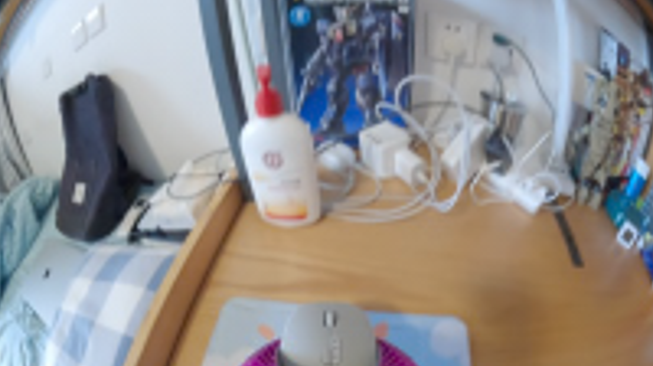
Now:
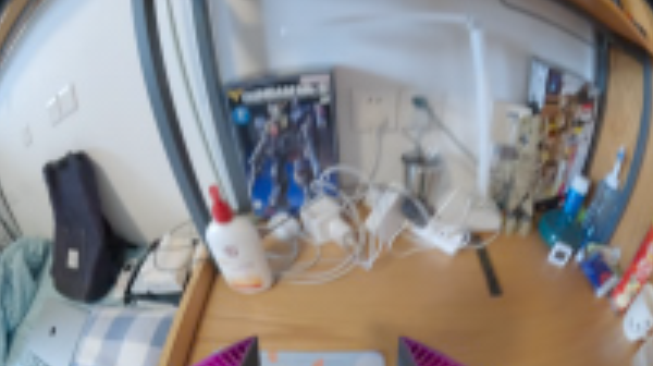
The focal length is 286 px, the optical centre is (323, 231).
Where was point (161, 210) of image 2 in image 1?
[186, 139]
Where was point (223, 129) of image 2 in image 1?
[273, 38]
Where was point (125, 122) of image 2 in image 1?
[156, 37]
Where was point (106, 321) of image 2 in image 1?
[100, 260]
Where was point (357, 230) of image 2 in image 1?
[429, 165]
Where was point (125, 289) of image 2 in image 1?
[132, 226]
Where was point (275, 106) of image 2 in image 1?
[344, 8]
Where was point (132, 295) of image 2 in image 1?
[138, 233]
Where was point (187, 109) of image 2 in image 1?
[232, 16]
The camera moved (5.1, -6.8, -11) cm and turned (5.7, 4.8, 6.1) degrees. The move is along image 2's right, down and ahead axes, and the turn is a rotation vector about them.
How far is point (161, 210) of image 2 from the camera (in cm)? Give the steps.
Same point in image 1: (186, 139)
Lens distortion: too large to triangulate
Estimated depth: about 72.1 cm
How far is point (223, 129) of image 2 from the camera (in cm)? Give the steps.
Same point in image 1: (273, 38)
Lens distortion: too large to triangulate
Estimated depth: about 50.9 cm
